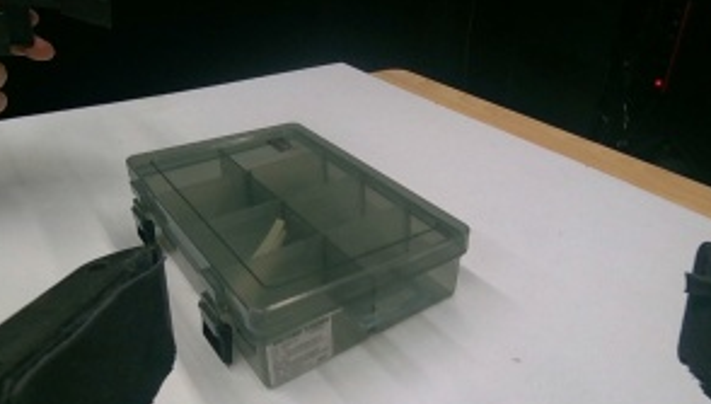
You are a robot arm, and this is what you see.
For pixel [158, 344] and pixel [390, 313], which is farther from the camera?

Pixel [390, 313]

Pixel [492, 315]: less than 10 cm from camera? Return a boolean.

False

I'm trying to tell which is farther from the camera, pixel [627, 107] or pixel [600, 291].

Pixel [627, 107]

